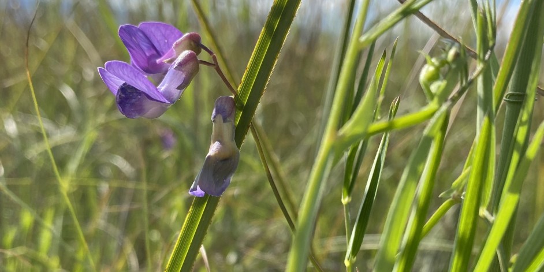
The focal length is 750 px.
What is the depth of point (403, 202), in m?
0.102
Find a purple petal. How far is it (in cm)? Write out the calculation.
Pixel: (134, 79)
Opposite edges: (107, 62), (169, 103)
Apparent size = sqrt((169 - 107)^2 + (103 - 62)^2) = 74 px
True size: about 1.3 cm
Distance = focal length * true size / apparent size = 750 * 1.3 / 74 = 13.2 cm
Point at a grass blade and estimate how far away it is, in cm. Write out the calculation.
Pixel: (368, 196)
Opposite edges: (347, 268), (398, 99)
Apparent size = sqrt((398 - 347)^2 + (268 - 99)^2) = 177 px
True size: about 3.2 cm
Distance = focal length * true size / apparent size = 750 * 3.2 / 177 = 13.6 cm
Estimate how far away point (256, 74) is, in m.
0.131
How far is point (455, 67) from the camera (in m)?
0.113
